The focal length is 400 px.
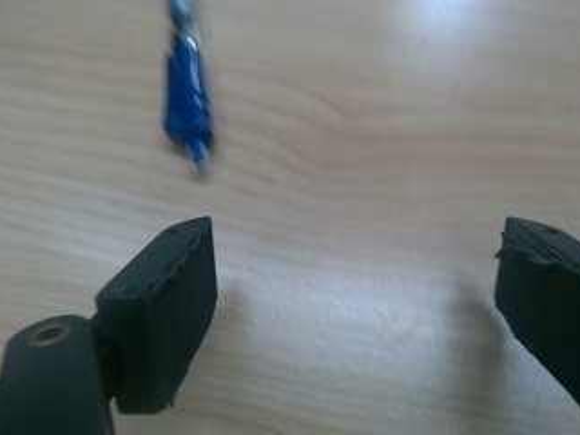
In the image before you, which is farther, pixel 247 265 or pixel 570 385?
pixel 247 265

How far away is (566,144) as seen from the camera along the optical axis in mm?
130

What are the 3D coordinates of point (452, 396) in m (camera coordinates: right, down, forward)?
(0.041, 0.045, 0.095)

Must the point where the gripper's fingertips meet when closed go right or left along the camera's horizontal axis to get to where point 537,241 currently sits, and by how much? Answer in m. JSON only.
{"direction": "right", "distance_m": 0.032}

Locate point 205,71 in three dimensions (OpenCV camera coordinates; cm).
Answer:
(-3.3, -5.8, 15.9)

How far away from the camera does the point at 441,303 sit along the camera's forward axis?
107mm

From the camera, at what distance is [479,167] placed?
5.02 inches

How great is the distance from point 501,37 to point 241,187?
0.420ft

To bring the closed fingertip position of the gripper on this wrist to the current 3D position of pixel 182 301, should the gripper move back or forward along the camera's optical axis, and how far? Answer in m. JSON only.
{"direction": "back", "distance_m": 0.036}

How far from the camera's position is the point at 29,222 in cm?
12.9

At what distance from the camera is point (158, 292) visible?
2.62 inches

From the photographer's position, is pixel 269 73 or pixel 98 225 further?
pixel 269 73

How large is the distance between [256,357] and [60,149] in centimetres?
10.1

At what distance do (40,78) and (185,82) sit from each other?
0.07 m

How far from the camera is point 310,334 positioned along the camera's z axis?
10.5cm

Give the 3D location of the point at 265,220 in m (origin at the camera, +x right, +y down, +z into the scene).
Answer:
(-0.007, 0.001, 0.123)

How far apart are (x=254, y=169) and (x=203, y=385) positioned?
67 millimetres

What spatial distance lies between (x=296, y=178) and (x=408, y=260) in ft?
0.15

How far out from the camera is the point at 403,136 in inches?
5.36

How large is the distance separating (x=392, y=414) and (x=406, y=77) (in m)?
0.12

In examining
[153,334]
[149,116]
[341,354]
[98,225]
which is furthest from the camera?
[149,116]

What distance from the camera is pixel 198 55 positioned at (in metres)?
0.15

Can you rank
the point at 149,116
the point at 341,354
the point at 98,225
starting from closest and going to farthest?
1. the point at 341,354
2. the point at 98,225
3. the point at 149,116

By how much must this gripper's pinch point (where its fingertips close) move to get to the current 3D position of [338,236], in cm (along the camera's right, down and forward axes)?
(-0.3, -0.1, 0.8)

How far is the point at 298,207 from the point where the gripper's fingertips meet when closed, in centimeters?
2.3

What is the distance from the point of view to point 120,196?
0.13 meters

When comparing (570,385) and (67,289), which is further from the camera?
(67,289)
